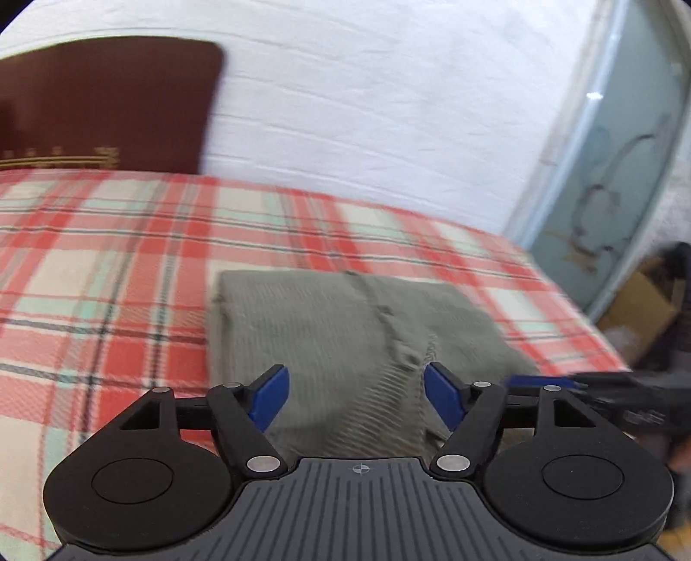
How far is pixel (264, 313) from me, looking through this camera?
211 millimetres.
Pixel (369, 221) or pixel (408, 195): which one is farther away from the camera?
Pixel (408, 195).
For pixel (360, 139) and pixel (218, 219), whose distance to the camera is larger?
Pixel (360, 139).
how far apart pixel (264, 313) and pixel (360, 139)
465 millimetres.
Need to know if pixel (101, 244) is further from the camera than pixel (343, 35). (yes/no)
No.
